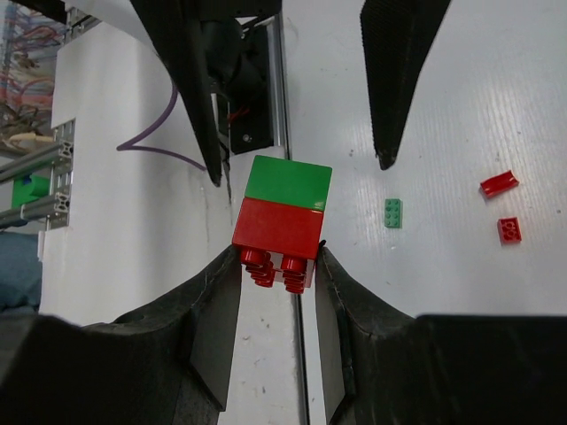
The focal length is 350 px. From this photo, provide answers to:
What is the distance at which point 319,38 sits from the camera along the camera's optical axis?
49.2 cm

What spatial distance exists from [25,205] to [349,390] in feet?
2.970

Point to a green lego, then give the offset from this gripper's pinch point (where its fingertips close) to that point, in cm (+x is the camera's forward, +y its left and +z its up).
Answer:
(288, 183), offset (-1.3, -0.4, 2.9)

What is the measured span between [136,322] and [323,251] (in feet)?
0.258

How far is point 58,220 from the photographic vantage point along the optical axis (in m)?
0.714

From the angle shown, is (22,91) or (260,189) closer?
(260,189)

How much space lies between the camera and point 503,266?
343 millimetres

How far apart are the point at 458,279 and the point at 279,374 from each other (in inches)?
9.52

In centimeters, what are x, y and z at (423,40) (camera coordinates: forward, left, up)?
(12.0, -4.6, 6.0)

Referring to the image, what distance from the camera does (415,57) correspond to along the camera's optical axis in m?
0.124

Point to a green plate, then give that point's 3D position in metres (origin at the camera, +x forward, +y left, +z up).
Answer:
[393,212], at (0.399, -0.118, -0.002)

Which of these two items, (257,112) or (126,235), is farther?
(126,235)

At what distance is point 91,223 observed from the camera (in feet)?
2.195

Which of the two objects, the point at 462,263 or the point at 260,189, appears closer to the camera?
the point at 260,189

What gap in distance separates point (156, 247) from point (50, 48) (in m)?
1.925

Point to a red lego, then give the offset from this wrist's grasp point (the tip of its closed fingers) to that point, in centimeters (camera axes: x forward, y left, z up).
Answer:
(279, 226), offset (-1.9, -0.1, 1.3)

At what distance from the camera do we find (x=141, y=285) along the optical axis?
58.1cm

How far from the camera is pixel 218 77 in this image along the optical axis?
0.438 meters

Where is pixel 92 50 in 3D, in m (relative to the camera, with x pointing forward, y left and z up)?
(0.767, 0.442, 0.357)

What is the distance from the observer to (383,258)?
400mm
